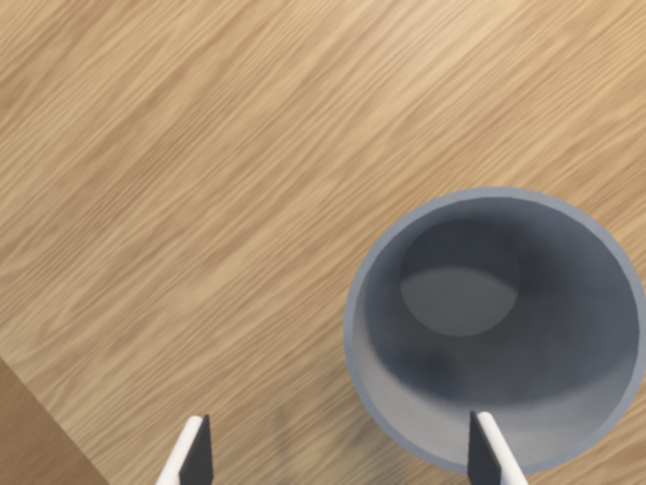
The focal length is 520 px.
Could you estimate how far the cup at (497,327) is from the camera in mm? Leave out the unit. 238
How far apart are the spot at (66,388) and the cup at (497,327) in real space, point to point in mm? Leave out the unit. 229
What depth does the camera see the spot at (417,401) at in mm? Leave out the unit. 181
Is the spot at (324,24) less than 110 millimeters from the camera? No.
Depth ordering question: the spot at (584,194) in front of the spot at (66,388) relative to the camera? Yes.
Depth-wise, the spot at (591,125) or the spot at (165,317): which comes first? spot at (591,125)
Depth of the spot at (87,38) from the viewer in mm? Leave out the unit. 261
